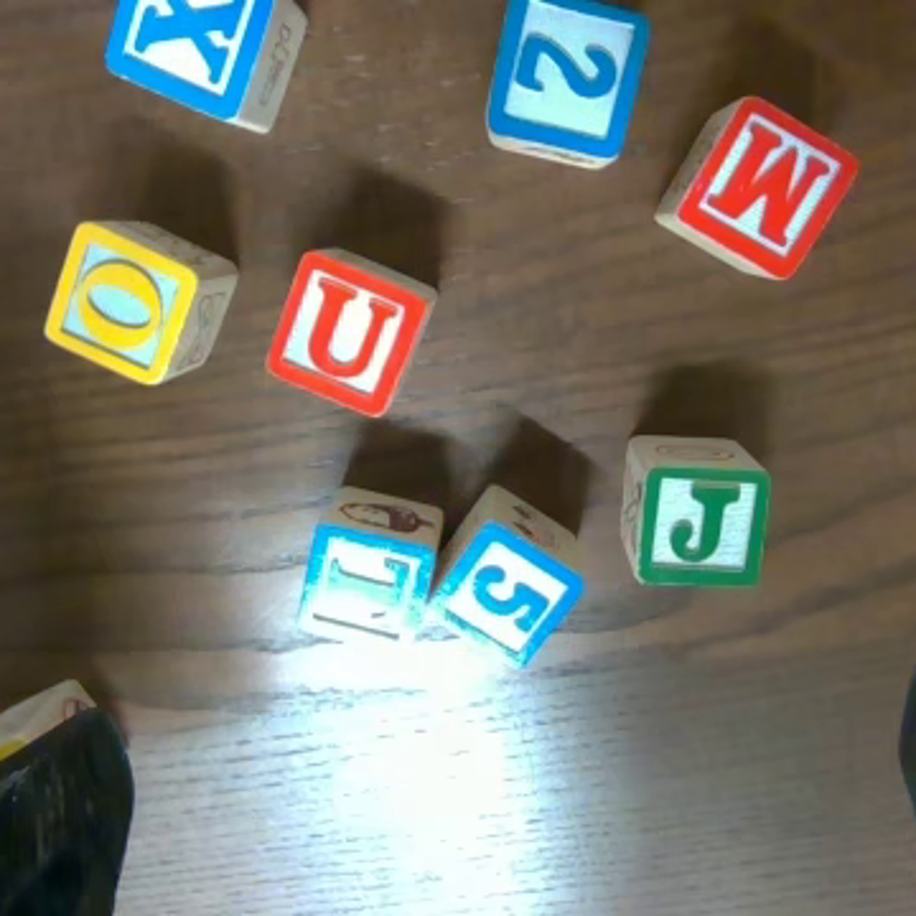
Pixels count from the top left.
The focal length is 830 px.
[request] Splitting the picture with one vertical line so the blue block at (573,52) and the blue cube at (204,52) land on different sides, which side gets the blue cube at (204,52): left or right?
[reply] Left.
[request] Working right-to-left across the frame, which of the blue block at (573,52) and the blue cube at (204,52) gets handled last, the blue cube at (204,52) or the blue block at (573,52)?
[reply] The blue cube.
